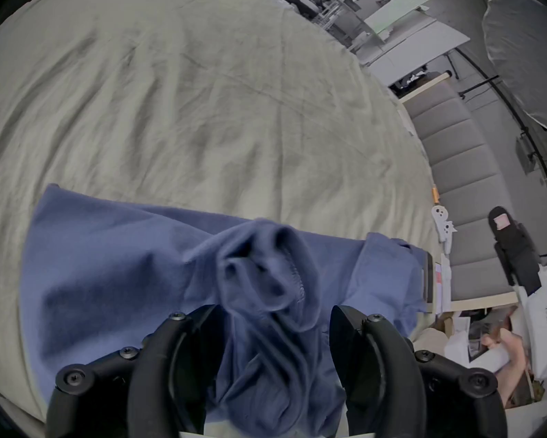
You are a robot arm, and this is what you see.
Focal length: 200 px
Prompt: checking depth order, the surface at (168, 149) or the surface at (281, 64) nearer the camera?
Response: The nearer one is the surface at (168, 149).

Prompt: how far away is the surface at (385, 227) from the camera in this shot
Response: That's 30.0 centimeters.

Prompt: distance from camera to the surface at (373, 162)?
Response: Roughly 34.2 centimeters.

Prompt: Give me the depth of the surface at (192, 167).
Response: Its depth is about 14.7 centimeters.

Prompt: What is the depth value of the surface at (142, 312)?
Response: Depth: 10.1 centimeters.

